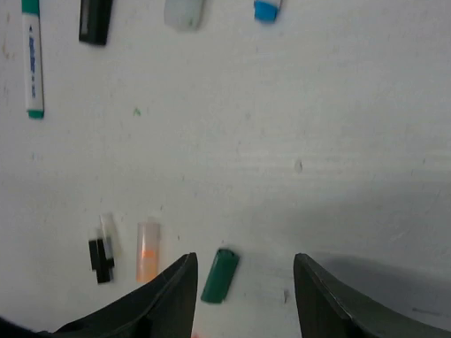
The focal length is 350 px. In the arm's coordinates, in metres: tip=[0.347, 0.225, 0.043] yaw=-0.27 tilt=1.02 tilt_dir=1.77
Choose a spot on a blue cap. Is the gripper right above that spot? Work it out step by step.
Blue cap: pixel (265, 11)
Going straight down, the gripper lands at: (282, 241)
Offset right in the image ≈ -0.004 m
Offset up in the image ≈ 0.112 m
Image right, in the arm's axes = (cos(yaw), sin(yaw)) = (cos(-0.27), sin(-0.27)) = (0.964, -0.267)
Image up, in the arm's axes = (-sin(yaw), cos(yaw)) = (0.267, 0.964)
Move = offset right · image right + offset up · image up = -0.004 · (0.964, -0.267) + 0.112 · (0.267, 0.964) = (0.026, 0.109) m
Target = tip + move = (0.347, 0.225) + (0.026, 0.109) = (0.373, 0.334) m
Distance to move = √(0.026² + 0.109²) = 0.112 m
Lined up (within 0.02 m)? 0.112 ≥ 0.02, so no
